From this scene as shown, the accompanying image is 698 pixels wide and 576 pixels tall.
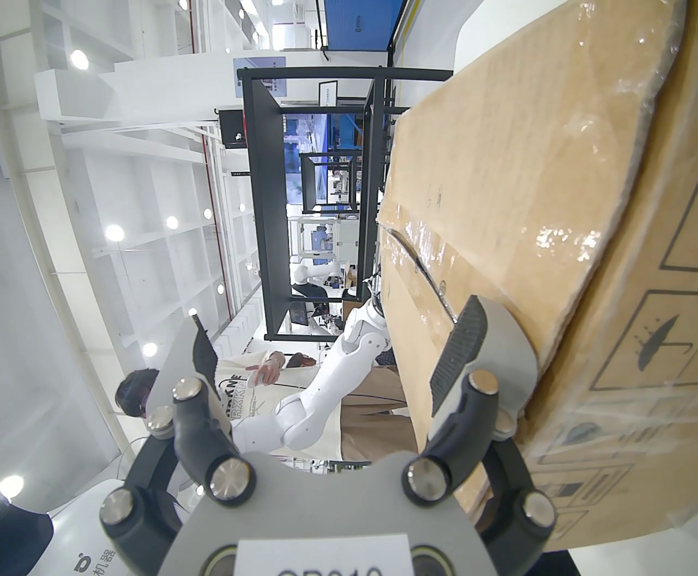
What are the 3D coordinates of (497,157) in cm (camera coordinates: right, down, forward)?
(6.1, -5.2, 10.2)

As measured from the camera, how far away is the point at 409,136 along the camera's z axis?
0.221 meters

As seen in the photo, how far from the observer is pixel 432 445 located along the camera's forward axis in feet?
0.224

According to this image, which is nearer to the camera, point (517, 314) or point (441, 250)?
point (517, 314)

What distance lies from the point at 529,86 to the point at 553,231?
0.053m

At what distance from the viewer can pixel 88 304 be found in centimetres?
311.5

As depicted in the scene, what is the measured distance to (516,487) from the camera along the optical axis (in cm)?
6.6

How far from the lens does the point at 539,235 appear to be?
0.080 meters

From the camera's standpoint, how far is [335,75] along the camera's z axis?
2.039ft

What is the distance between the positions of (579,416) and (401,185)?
217mm

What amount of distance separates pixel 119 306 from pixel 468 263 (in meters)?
4.762

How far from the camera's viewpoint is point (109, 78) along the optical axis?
2.765m

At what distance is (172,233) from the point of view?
4.386 meters

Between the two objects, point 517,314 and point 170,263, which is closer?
point 517,314

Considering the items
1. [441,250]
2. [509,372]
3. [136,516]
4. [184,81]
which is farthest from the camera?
[184,81]

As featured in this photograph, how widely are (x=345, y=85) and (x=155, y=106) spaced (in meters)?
2.262

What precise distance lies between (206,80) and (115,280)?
2.863 m

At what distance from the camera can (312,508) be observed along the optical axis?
0.178 feet

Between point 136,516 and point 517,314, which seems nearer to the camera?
point 136,516

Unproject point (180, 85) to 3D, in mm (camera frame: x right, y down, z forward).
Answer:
(-1882, -2299, 2792)

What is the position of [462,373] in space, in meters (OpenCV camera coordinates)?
(0.035, 0.026, 0.079)

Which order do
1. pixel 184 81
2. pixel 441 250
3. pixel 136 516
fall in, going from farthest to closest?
pixel 184 81, pixel 441 250, pixel 136 516
